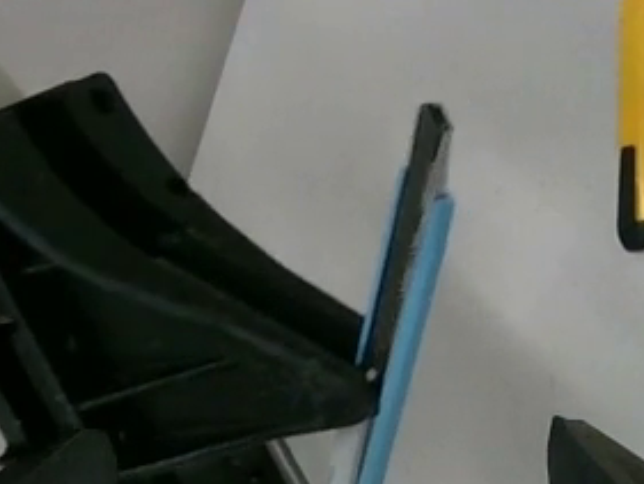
Input: Distance from camera: which is greater, the spot at (223,358) or the spot at (564,235)?
Output: The spot at (564,235).
Input: Distance from camera: which is greater, the spot at (454,361) or the spot at (214,131)?
Output: The spot at (214,131).
Input: Distance from camera: which is greater, the spot at (74,402) or the spot at (484,480)?
Output: The spot at (484,480).
Input: Estimate the camera's range to the spot at (489,193).
Output: 419 millimetres.
Input: Say how far the spot at (454,361) is from the spot at (74,402).
Output: 227 millimetres.
Input: What distance separates the spot at (484,480) from the spot at (223,358)?
Output: 209 millimetres.
Input: Tell me how far it is between the spot at (489,193) and the spot at (564,235).
Output: 56 millimetres.
